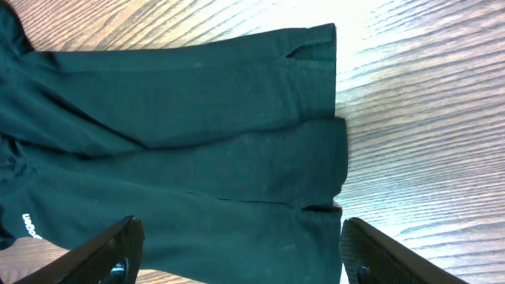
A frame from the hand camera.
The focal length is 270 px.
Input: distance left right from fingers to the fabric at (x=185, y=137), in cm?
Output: 6.2 left
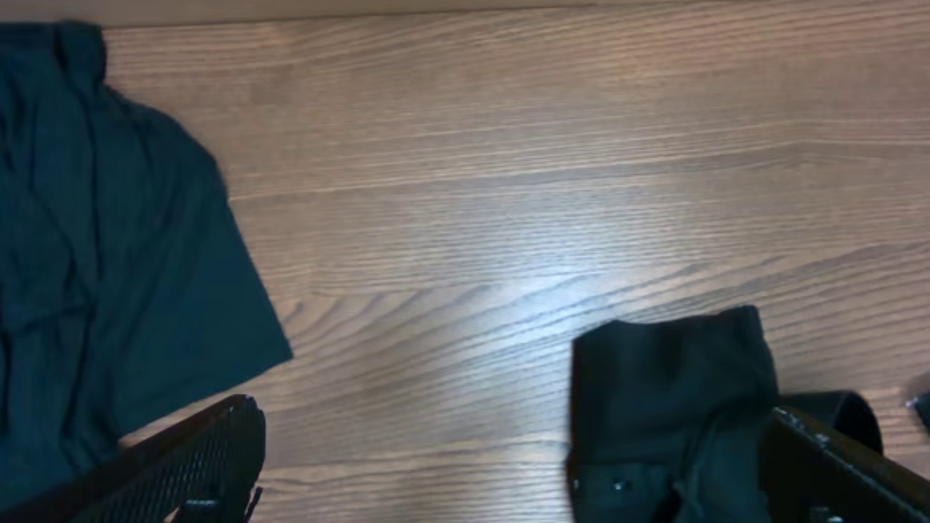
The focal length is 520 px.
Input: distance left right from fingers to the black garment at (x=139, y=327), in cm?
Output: 28.3 left
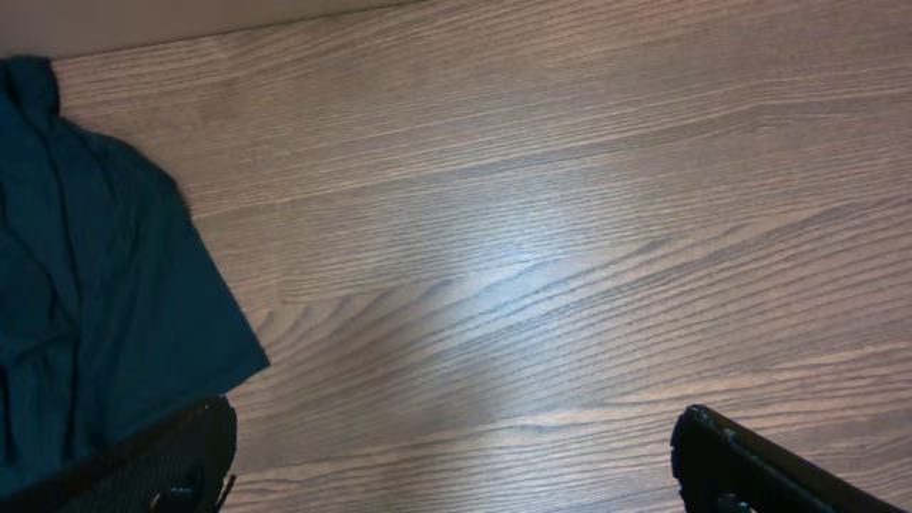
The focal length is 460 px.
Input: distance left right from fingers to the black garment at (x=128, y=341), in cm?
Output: 26.1 left
